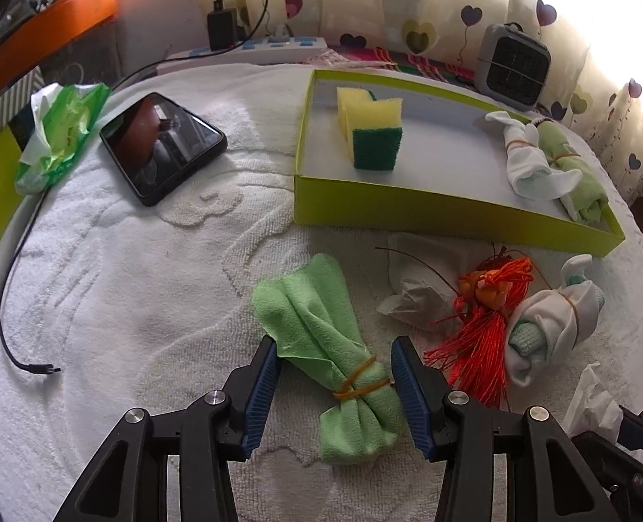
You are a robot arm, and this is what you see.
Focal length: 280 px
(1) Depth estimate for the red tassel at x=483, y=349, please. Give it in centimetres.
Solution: about 10.6 cm
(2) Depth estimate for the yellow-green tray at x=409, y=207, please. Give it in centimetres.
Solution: about 13.5 cm
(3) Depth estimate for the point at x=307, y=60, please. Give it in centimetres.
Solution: about 31.3 cm
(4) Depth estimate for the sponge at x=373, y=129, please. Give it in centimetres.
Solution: about 14.4 cm
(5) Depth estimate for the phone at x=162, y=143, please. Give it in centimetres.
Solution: about 17.9 cm
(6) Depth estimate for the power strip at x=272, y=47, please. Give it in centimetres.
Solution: about 31.2 cm
